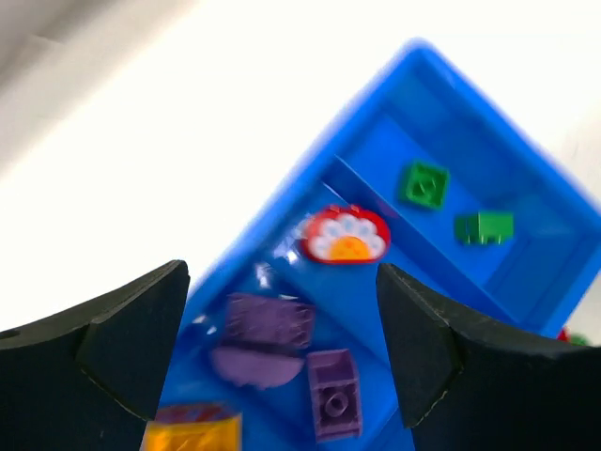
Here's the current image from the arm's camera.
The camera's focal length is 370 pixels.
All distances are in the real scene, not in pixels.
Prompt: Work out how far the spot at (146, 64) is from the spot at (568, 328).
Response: I get 44.3 cm.

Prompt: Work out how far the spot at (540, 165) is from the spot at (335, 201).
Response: I get 14.8 cm.

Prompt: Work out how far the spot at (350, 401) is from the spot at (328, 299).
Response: I get 7.9 cm.

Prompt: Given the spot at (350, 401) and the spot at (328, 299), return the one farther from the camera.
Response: The spot at (328, 299), by depth.

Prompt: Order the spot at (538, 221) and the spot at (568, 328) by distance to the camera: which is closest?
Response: The spot at (538, 221) is closer to the camera.

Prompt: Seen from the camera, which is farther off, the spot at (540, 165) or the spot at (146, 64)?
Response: It would be the spot at (146, 64).

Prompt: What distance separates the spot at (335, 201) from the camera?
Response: Roughly 30.7 cm.

